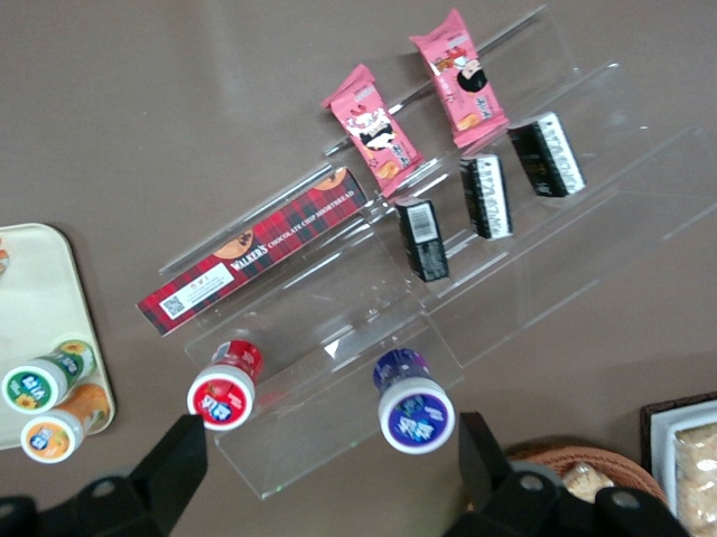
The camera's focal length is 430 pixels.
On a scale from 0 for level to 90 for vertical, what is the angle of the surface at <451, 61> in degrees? Roughly 2°.
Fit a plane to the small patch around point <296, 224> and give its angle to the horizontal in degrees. Roughly 1°.
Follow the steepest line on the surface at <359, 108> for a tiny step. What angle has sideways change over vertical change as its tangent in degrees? Roughly 89°.
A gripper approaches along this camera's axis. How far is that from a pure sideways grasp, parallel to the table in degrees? Roughly 78°.
